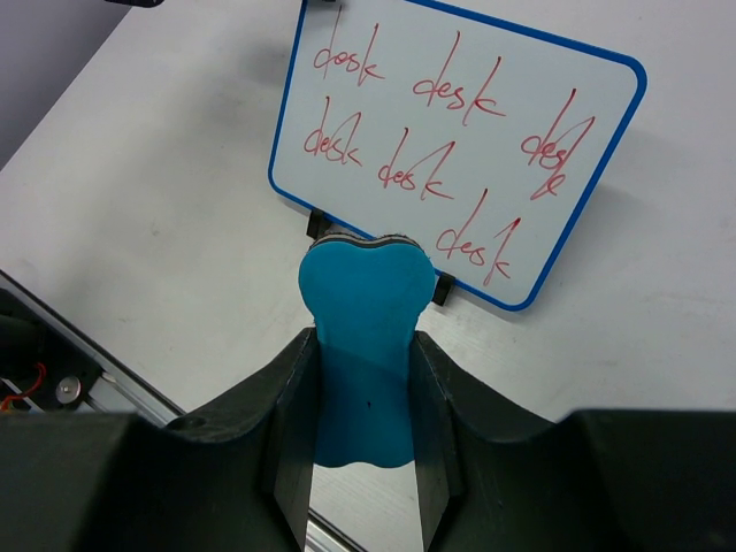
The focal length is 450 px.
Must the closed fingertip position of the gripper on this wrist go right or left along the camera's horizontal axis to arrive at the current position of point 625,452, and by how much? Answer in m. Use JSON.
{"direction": "right", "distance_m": 0.022}

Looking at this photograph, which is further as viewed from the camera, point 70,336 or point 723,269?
point 70,336

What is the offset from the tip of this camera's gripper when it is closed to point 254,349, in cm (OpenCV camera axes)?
(-11.0, 5.7, 31.1)

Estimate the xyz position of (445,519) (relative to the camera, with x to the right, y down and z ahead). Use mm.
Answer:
(15, 46, 85)

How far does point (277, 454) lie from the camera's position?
8.3cm

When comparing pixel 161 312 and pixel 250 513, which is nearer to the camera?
pixel 250 513

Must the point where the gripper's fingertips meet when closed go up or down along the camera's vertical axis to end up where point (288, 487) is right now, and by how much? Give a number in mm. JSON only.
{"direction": "down", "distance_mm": 26}

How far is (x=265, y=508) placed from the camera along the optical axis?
0.077m

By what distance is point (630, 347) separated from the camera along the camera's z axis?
388 millimetres

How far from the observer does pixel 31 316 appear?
522 mm

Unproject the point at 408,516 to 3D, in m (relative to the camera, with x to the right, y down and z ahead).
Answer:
(0.037, 0.207, 0.383)

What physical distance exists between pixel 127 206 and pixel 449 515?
579mm

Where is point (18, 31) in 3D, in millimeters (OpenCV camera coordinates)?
(-473, -331, 612)

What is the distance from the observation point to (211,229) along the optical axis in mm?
517

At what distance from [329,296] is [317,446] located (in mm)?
48

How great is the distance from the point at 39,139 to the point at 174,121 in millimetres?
213

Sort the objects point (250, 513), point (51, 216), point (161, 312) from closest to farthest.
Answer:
point (250, 513) < point (161, 312) < point (51, 216)

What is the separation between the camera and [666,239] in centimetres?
41.0

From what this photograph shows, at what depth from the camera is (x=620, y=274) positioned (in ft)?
1.342

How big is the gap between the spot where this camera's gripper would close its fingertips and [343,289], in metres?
0.030

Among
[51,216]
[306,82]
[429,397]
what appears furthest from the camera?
[51,216]

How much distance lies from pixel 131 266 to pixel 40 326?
119 mm

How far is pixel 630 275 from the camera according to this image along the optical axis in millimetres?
407

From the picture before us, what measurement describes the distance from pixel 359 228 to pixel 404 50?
163 millimetres

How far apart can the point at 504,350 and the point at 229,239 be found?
314 mm

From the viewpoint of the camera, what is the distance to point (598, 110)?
12.66 inches
